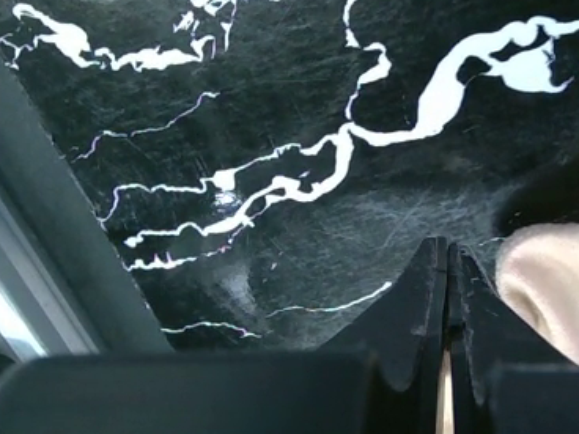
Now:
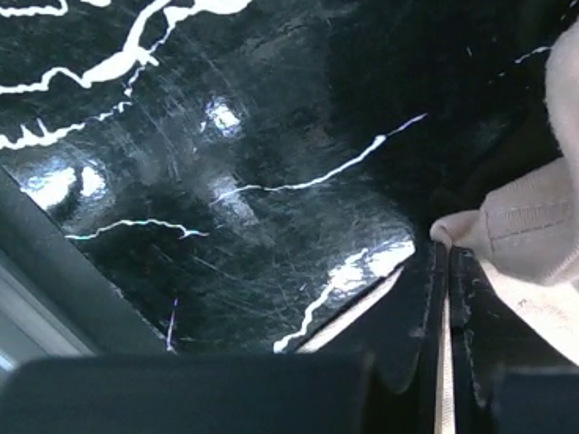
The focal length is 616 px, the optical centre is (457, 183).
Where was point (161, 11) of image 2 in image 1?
[263, 197]
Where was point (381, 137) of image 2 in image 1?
[389, 283]
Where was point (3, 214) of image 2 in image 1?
[111, 307]
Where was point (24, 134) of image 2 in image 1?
[155, 260]
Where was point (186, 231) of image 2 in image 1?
[246, 333]
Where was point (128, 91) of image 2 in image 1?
[230, 241]
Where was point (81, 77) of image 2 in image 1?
[202, 230]
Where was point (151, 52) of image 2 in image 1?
[251, 219]
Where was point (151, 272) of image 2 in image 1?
hidden
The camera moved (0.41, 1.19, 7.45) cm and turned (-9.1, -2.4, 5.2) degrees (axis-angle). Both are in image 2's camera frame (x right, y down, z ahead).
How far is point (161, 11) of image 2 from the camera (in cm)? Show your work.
Same point in image 1: (263, 197)
Lens distortion: small
Without the rotation = (263, 197) rotated by (9.1, 2.4, -5.2) degrees = (287, 116)
Parallax in x = 287 - 161 = 126 px
Pixels from centre = 287 - 457 = -170 px
Depth = (focal length * move right - pixels from centre * move ahead) / parallax = (616 * 0.41 - (-170) * 7.45) / 126 = (252.56 - (-1266.5)) / 126 = 1519.06 / 126 = 12.1 cm
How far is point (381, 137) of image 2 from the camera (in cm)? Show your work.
Same point in image 1: (389, 283)
Lens distortion: small
Without the rotation = (389, 283) rotated by (9.1, 2.4, -5.2) degrees = (421, 189)
Parallax in y = 189 - 137 = 52 px
Pixels from centre = 189 - 183 = 6 px
Depth = (focal length * move down - pixels from centre * move ahead) / parallax = (616 * 1.19 - 6 * 7.45) / 52 = (733.04 - 44.7) / 52 = 688.34 / 52 = 13.2 cm
